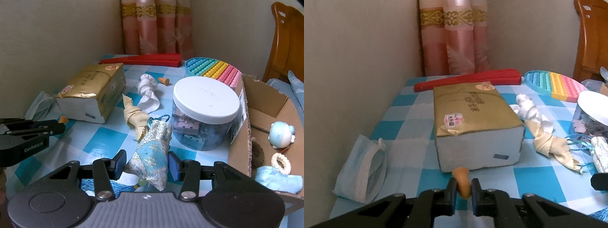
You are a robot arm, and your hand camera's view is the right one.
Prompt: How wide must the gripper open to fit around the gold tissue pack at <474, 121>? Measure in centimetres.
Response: 9 cm.

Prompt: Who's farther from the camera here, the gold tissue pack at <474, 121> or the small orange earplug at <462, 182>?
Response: The gold tissue pack.

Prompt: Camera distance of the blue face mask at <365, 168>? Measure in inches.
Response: 7 in.

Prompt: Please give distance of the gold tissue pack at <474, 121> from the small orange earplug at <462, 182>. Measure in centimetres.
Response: 7 cm.

